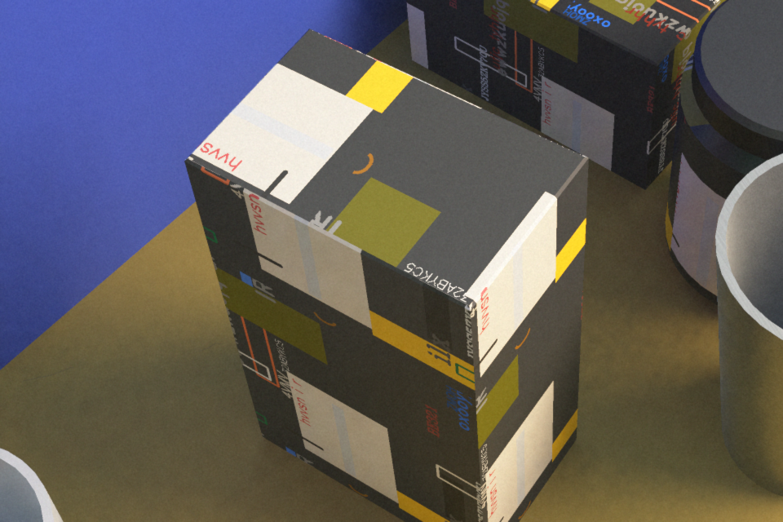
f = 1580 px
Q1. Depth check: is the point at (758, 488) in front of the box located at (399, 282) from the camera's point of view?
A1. no

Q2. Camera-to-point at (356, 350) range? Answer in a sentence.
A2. I'd say 46.0cm.

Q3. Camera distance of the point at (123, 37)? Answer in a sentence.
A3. It's 54.2cm away.

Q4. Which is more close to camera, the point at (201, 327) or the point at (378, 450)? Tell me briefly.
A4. the point at (378, 450)

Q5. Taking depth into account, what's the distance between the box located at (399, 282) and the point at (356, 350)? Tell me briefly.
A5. About 5.3cm, straight-line.

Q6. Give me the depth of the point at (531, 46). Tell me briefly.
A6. Around 59.9cm.

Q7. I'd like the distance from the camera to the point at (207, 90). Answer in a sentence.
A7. That's 59.5cm.

